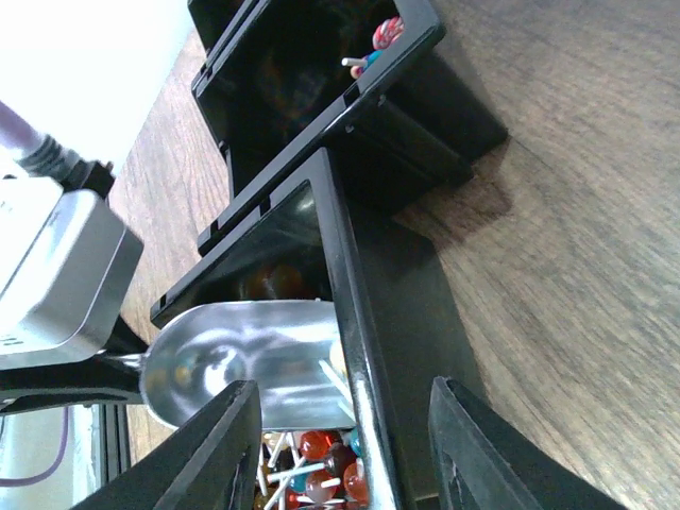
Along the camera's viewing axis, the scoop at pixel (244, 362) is 19 cm out.
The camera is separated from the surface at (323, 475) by 18 cm.
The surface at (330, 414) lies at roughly 17 cm from the camera.
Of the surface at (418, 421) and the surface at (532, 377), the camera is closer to the surface at (418, 421).
